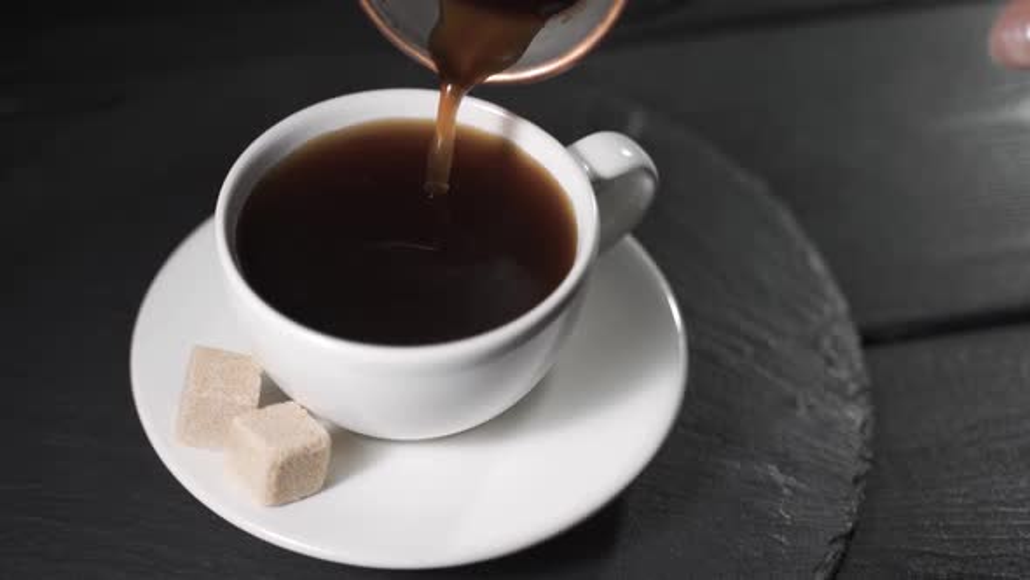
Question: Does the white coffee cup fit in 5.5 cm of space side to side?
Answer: No.

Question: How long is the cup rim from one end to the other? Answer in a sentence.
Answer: The object referred to as the cup rim is roughly 9.0 cm long.

